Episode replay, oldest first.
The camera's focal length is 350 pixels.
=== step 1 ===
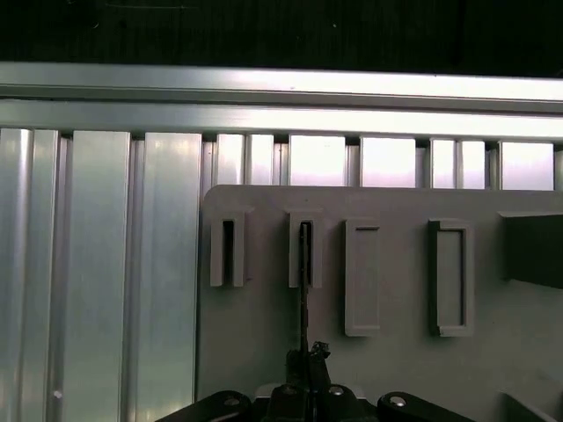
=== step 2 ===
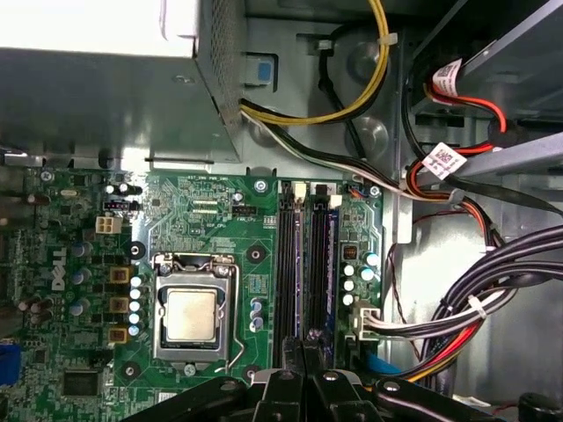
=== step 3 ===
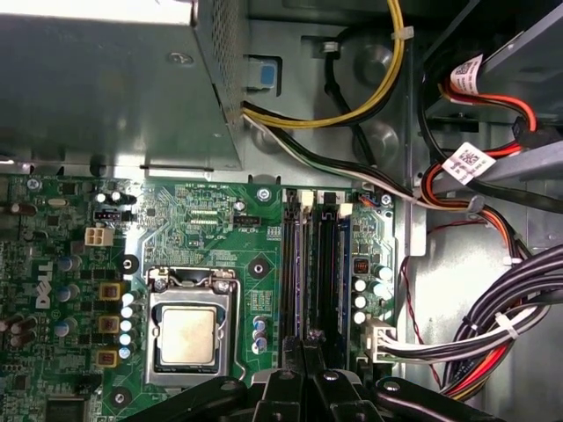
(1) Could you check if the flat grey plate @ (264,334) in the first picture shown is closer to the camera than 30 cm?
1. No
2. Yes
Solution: 2
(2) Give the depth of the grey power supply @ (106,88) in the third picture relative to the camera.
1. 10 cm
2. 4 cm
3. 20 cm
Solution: 1
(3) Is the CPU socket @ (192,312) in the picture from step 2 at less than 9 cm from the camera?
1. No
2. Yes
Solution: 1
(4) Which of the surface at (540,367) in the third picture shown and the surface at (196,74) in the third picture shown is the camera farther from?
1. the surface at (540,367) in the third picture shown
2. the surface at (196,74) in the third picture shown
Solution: 1
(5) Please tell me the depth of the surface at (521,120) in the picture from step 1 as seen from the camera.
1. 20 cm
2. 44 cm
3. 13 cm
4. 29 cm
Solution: 1
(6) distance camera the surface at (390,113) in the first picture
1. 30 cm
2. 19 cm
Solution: 2
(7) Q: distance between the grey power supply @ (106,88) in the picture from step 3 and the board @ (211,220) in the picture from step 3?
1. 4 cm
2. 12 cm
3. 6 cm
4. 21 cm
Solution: 2
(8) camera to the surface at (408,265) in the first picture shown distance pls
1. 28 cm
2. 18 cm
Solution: 2
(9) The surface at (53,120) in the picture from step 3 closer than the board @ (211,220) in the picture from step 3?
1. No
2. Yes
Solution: 2
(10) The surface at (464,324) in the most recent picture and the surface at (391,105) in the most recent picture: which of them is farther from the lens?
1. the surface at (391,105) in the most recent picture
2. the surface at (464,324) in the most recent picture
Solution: 1
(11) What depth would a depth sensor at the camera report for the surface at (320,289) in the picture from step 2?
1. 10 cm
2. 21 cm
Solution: 2
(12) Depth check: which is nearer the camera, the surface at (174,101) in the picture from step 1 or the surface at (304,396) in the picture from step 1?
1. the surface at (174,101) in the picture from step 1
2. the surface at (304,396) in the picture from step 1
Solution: 2
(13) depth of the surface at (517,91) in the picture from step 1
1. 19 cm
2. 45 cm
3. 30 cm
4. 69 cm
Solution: 1
